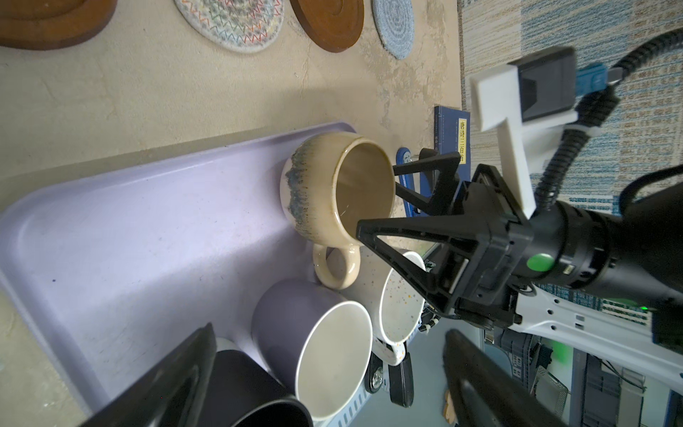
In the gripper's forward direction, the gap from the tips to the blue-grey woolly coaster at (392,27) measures 13.9 inches.
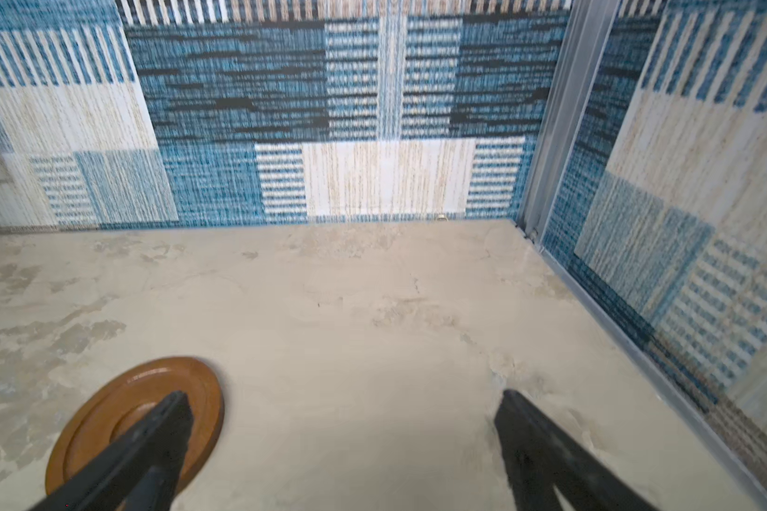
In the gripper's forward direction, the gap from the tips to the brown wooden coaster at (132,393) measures 4.2 inches.
